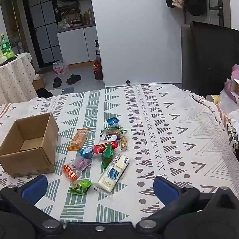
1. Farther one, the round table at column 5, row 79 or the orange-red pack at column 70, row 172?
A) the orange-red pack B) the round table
B) the round table
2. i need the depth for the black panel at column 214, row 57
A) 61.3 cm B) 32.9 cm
A) 61.3 cm
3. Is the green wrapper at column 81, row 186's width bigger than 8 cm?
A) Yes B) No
B) No
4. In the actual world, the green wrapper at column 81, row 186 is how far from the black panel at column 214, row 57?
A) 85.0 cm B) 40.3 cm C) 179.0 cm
A) 85.0 cm
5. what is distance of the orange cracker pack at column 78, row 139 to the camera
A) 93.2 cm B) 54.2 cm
B) 54.2 cm
